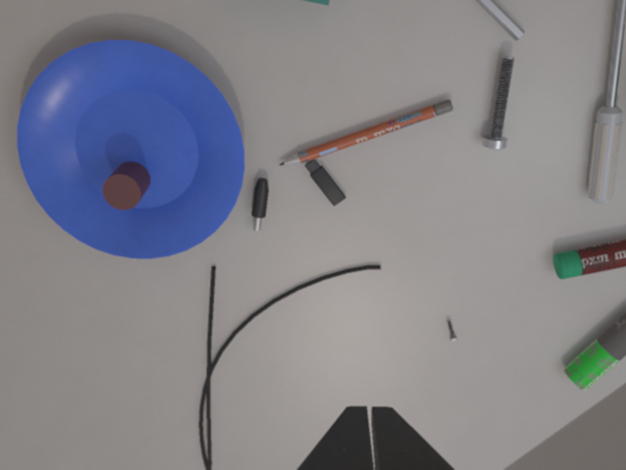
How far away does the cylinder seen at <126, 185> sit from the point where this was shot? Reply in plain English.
39.9 centimetres from the camera.
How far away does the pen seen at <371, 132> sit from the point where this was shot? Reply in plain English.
40.8 centimetres from the camera.
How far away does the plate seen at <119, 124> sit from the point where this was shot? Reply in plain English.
41.0 centimetres from the camera.
